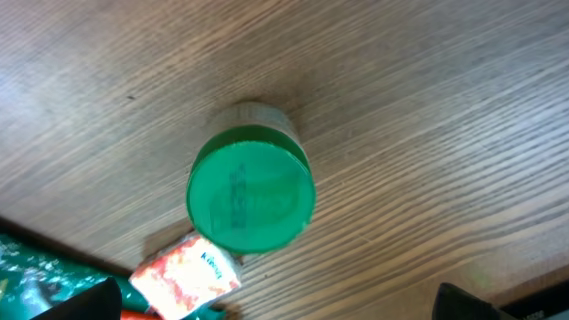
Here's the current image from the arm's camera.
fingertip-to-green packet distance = 270 millimetres
